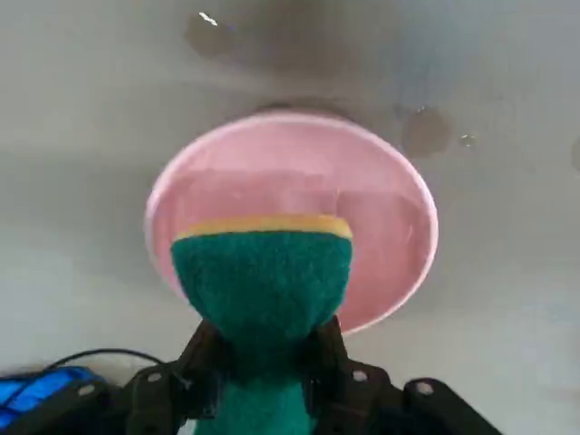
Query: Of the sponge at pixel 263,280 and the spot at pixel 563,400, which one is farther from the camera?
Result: The spot at pixel 563,400
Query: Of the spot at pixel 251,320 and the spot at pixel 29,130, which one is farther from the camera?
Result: The spot at pixel 29,130
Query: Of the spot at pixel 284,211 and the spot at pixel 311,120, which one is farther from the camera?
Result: The spot at pixel 284,211
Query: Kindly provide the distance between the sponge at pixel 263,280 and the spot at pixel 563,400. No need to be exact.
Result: 15 in
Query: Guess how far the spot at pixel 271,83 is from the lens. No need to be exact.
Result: 7 in
